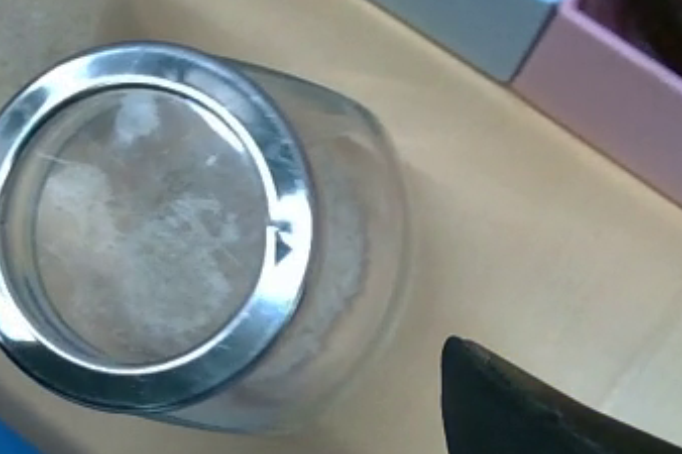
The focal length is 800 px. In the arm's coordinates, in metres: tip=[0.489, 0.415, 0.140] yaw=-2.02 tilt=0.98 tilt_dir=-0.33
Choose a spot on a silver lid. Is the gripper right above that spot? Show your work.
Silver lid: pixel (140, 196)
Going straight down, the gripper lands at: (208, 361)
Gap right in the picture ≈ -0.011 m
Gap up in the picture ≈ 0.029 m
Picture right, in the arm's axes = (cos(yaw), sin(yaw)) = (cos(-2.02), sin(-2.02)) = (-0.434, -0.901)
Picture up, in the arm's axes = (-sin(yaw), cos(yaw)) = (0.901, -0.434)
Move = gap right × picture right + gap up × picture up = -0.011 × (-0.434, -0.901) + 0.029 × (0.901, -0.434) = (0.031, -0.003) m
New position = tip + move = (0.489, 0.415) + (0.031, -0.003) = (0.520, 0.412) m
Distance to move = √(0.031² + (-0.003)²) = 0.031 m
Lined up (within 0.02 m)? 0.031 ≥ 0.02, so no
